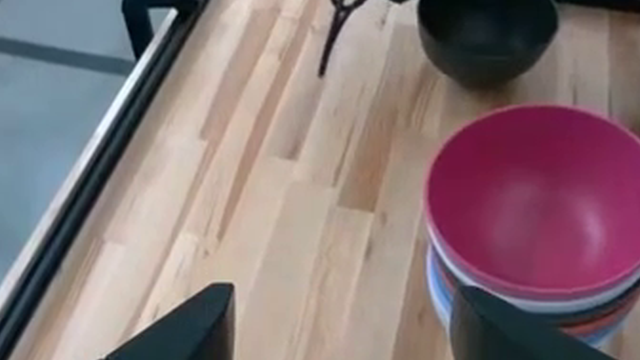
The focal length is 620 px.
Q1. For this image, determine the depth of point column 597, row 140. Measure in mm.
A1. 444 millimetres

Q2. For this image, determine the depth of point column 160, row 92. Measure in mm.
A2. 715 millimetres

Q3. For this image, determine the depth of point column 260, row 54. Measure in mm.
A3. 755 millimetres

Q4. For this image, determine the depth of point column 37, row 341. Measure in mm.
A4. 525 millimetres

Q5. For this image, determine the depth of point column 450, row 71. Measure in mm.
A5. 664 millimetres

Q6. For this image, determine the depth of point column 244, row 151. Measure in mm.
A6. 659 millimetres

